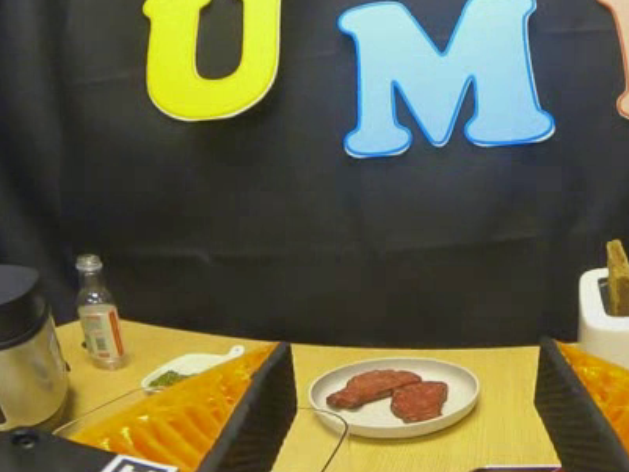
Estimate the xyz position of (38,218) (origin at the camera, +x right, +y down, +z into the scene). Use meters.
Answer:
(-0.598, -0.010, 0.967)

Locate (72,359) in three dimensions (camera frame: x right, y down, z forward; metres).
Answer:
(-0.401, 0.245, 0.738)

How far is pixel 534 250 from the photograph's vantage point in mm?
774

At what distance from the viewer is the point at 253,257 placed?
0.889m

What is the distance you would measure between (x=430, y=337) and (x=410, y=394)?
280 mm

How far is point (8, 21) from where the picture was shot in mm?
934

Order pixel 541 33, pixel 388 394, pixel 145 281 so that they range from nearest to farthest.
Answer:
pixel 388 394 → pixel 541 33 → pixel 145 281

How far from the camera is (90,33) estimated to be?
0.915 meters

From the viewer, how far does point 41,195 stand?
97.3 cm

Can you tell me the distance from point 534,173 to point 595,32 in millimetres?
314

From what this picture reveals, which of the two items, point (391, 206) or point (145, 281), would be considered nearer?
point (391, 206)

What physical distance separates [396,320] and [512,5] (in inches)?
25.86

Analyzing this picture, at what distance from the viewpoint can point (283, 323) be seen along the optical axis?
35.21 inches

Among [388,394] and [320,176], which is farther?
[320,176]

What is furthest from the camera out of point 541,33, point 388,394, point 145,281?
point 145,281

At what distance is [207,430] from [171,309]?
2.925 feet

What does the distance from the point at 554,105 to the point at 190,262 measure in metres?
0.720

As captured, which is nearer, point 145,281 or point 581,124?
point 581,124

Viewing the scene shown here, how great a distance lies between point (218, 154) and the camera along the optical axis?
0.876 meters

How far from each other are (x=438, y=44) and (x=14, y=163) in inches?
35.92

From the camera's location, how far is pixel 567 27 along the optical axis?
2.336 feet

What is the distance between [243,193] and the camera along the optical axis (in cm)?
87.6

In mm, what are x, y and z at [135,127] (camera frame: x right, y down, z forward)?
(-353, -218, 909)
